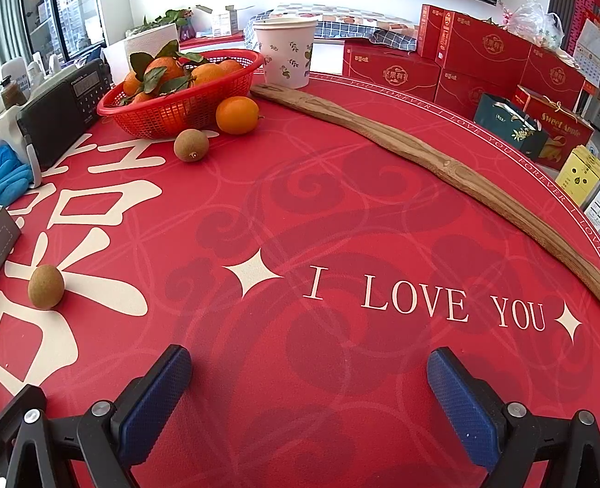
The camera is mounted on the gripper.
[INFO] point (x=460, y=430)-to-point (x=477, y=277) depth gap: 67 millimetres
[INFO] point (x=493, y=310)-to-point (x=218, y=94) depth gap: 85 millimetres
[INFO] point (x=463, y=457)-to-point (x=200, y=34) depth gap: 1300 millimetres
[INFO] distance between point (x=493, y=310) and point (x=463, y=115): 1319 millimetres
